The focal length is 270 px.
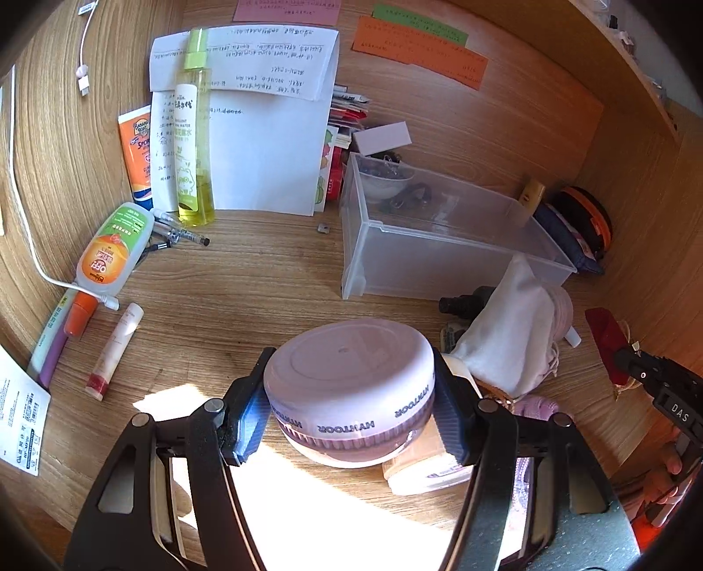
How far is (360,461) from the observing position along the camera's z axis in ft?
0.250

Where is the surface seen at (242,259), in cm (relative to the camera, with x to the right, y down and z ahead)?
(-10.4, -2.4, 24.2)

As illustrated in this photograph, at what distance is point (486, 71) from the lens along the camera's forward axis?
0.946 feet

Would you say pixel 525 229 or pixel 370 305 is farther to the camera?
pixel 525 229

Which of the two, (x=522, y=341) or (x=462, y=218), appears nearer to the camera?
(x=522, y=341)

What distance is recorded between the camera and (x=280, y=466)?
127mm

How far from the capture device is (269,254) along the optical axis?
253 millimetres

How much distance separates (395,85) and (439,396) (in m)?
0.404

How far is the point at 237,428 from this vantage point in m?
0.065

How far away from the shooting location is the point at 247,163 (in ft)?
0.860

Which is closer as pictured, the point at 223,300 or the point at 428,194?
the point at 223,300

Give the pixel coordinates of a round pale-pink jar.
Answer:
(352, 378)

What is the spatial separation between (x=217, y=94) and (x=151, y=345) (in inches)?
9.72

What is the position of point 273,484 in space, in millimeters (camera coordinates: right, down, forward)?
(-44, 113, 117)

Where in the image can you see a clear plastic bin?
(440, 237)

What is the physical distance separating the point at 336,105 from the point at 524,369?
0.976 ft

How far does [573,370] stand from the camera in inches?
8.52

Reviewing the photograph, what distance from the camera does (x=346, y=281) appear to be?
221 mm

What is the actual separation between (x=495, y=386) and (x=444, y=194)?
0.256 m
